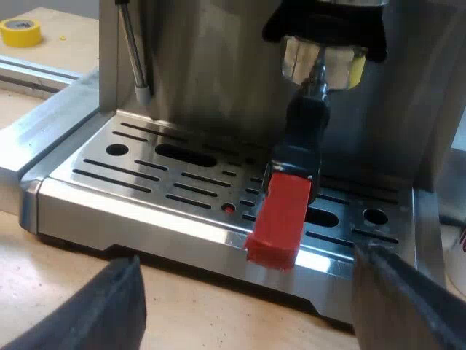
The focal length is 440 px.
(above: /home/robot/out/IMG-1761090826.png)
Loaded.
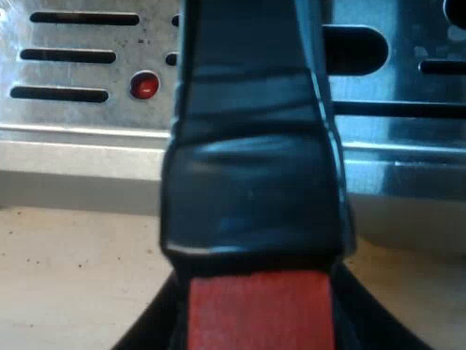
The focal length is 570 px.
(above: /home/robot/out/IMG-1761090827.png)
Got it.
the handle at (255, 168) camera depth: 9 cm.
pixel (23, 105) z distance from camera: 21 cm.
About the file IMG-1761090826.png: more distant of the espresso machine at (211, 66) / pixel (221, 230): The espresso machine at (211, 66).
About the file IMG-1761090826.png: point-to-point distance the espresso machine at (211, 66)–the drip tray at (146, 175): 11 cm.
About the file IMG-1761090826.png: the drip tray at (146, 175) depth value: 36 cm.
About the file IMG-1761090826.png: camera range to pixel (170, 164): 38 cm.
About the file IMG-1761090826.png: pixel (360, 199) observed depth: 36 cm.
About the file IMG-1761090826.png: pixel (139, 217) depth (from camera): 33 cm.
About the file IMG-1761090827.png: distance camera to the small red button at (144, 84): 20 cm.
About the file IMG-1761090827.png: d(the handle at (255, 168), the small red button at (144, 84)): 13 cm.
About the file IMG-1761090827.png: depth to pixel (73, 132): 20 cm.
